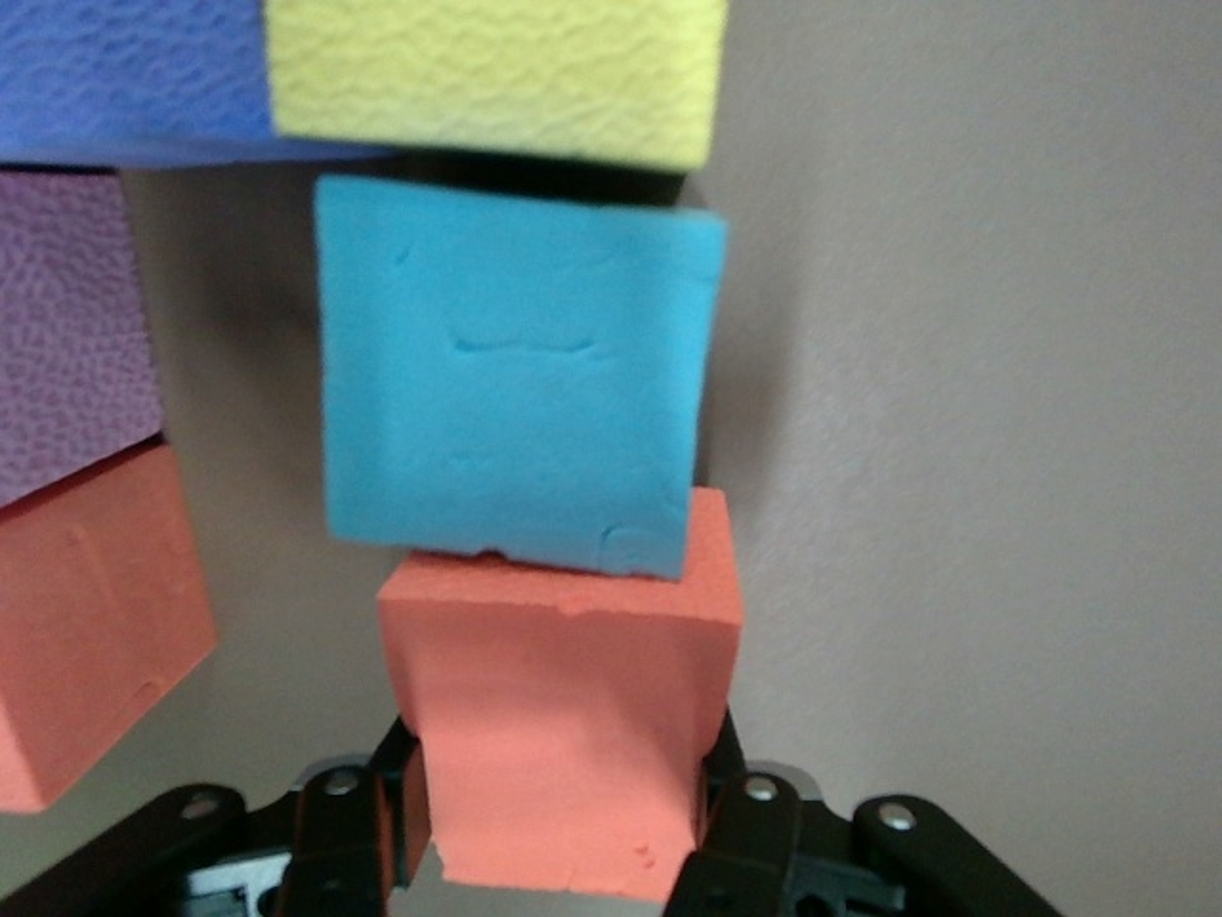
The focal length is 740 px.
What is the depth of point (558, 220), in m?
0.105
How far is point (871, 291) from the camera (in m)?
0.163
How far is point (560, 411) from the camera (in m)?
0.115
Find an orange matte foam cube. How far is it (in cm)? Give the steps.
Pixel: (562, 696)
Endpoints: (424, 752), (727, 683)
Span in pixels = √((727 - 424)² + (752 - 683)²) = 311 px
True span ≈ 5.4 cm
Depth = focal length · true span / span in pixels = 740 · 5.4 / 311 = 12.8 cm
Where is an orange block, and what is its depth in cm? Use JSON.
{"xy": [104, 600], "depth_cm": 16.6}
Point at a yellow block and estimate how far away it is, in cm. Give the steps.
Pixel: (604, 81)
Endpoints: (272, 85), (716, 85)
Span in pixels = 716 - 272 = 444 px
True span ≈ 5.8 cm
Depth = focal length · true span / span in pixels = 740 · 5.8 / 444 = 9.7 cm
